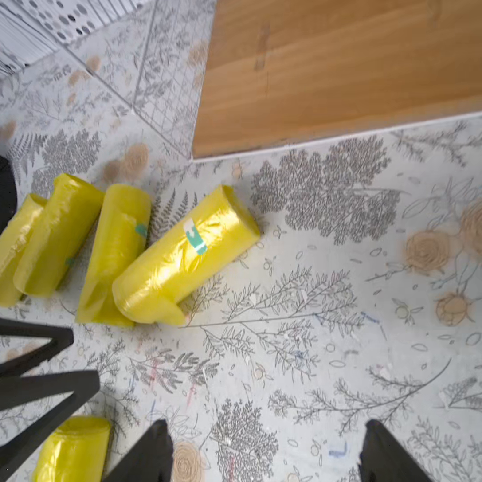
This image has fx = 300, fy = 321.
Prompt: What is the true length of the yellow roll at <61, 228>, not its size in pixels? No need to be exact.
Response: 14 cm

